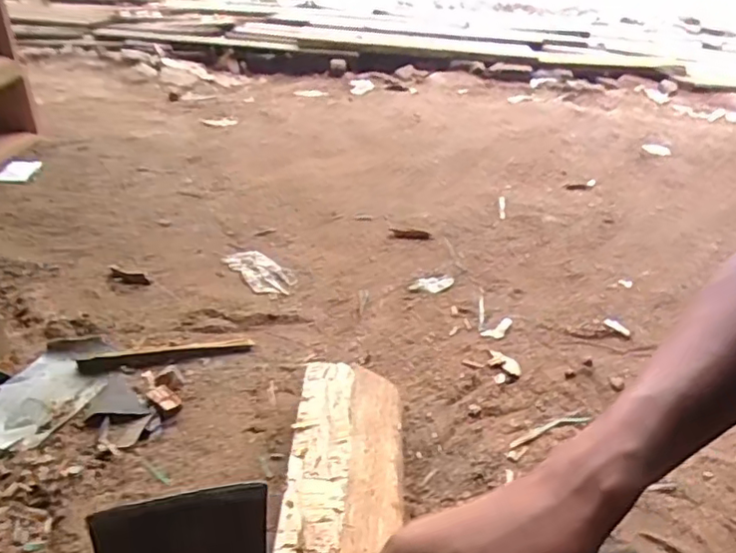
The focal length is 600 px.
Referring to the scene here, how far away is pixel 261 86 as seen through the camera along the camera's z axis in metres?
1.566

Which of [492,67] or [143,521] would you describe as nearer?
[143,521]

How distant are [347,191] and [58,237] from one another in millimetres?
460

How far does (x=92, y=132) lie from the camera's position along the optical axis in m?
1.156

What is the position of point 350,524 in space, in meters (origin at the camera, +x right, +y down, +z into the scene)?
(-0.013, 0.186, 0.453)

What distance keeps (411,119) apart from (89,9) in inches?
36.23

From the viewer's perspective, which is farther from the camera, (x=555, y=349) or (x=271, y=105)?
(x=271, y=105)

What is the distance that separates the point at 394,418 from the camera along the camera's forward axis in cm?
58.2

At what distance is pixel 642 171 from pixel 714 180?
0.144m

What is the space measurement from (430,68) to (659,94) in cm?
68.3

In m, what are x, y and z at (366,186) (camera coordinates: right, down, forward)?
(-0.003, -0.160, 1.072)

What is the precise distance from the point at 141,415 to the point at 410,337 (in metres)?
0.316

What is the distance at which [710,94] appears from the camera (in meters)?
1.775

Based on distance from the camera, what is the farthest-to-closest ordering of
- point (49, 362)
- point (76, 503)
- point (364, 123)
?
point (364, 123) → point (49, 362) → point (76, 503)

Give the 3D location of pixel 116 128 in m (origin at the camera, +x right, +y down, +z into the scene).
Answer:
(-0.499, -0.294, 1.197)

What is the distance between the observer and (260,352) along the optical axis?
2.282 ft

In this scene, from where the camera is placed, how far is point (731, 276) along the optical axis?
0.340 metres

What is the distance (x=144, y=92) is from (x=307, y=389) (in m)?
1.159

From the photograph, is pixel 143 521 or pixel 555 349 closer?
pixel 143 521

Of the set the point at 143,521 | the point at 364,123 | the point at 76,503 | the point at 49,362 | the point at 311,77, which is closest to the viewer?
the point at 143,521

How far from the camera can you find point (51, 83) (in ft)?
4.368

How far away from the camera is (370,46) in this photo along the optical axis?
1800 mm

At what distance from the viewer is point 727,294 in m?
0.333
